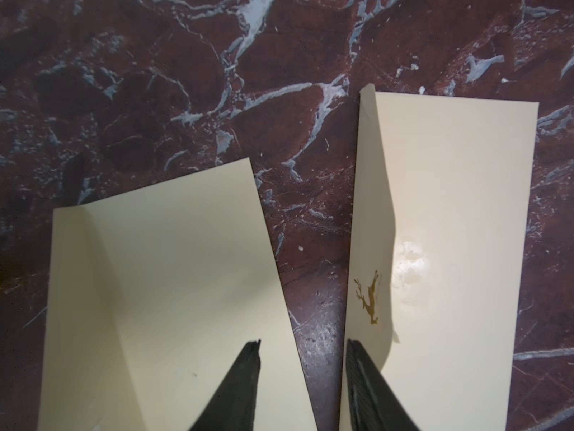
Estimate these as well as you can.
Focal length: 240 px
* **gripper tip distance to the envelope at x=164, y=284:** 10.6 cm
